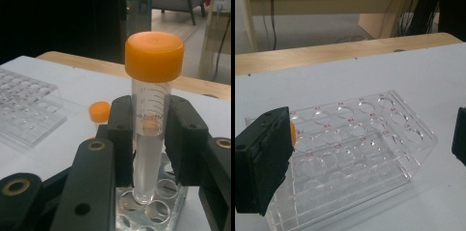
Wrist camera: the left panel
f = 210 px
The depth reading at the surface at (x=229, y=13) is 1.3 m.
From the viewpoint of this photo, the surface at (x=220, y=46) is 1.4 m away.
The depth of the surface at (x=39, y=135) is 0.4 m.
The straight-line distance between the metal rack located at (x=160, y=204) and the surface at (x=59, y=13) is 1.3 m.
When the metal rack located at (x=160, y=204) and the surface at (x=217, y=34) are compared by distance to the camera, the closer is the metal rack located at (x=160, y=204).
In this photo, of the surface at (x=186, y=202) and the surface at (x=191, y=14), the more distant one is the surface at (x=191, y=14).
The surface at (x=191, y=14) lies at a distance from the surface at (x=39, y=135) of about 3.6 m.
